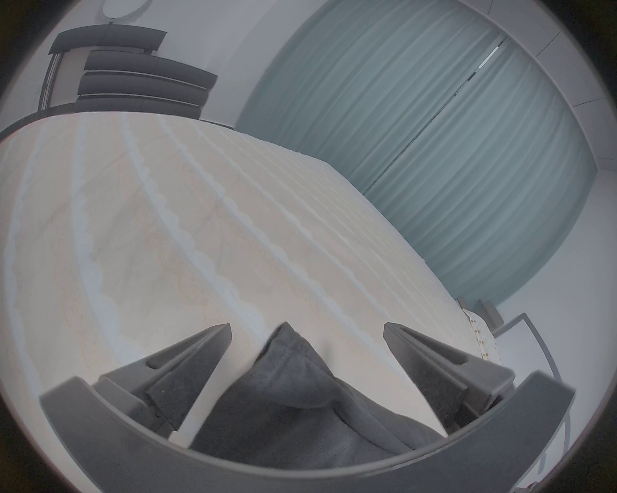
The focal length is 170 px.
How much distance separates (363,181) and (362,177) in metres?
0.034

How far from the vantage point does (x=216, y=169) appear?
214 mm

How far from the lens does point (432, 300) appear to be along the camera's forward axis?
0.475 metres

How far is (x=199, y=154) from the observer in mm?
213

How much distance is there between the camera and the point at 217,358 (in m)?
0.073

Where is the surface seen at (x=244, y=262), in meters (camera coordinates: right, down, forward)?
(-0.058, 0.014, 0.145)

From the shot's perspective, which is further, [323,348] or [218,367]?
[323,348]

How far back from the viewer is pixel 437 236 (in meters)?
1.127

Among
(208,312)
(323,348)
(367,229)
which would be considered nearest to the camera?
(208,312)

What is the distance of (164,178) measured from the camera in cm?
14.2

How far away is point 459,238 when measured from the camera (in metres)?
1.045

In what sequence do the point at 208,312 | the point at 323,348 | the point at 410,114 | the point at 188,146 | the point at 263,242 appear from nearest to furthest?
the point at 208,312, the point at 323,348, the point at 263,242, the point at 188,146, the point at 410,114

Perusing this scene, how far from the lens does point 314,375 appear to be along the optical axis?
0.102 m

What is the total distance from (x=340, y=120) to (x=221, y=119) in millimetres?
1303

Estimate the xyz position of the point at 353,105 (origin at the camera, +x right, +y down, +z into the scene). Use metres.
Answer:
(0.367, -1.139, 1.063)

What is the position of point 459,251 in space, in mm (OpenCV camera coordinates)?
(1244, 38, 1071)

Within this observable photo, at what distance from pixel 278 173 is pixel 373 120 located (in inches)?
48.01

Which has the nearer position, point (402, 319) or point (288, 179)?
point (402, 319)

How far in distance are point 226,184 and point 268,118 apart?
1.728 m

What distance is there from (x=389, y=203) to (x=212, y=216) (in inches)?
52.56

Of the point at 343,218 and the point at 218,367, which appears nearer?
the point at 218,367

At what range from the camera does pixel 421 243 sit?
120.0 centimetres

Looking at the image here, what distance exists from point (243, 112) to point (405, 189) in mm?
1870
